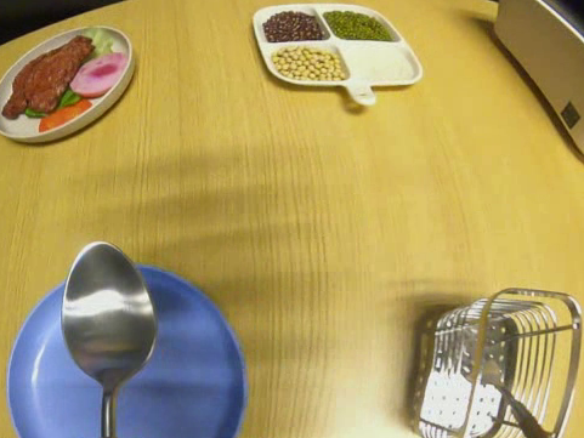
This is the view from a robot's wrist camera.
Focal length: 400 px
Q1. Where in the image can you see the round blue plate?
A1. (x=190, y=391)

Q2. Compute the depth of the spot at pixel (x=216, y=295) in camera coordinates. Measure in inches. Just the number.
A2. 11.5

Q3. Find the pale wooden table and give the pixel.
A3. (x=322, y=195)

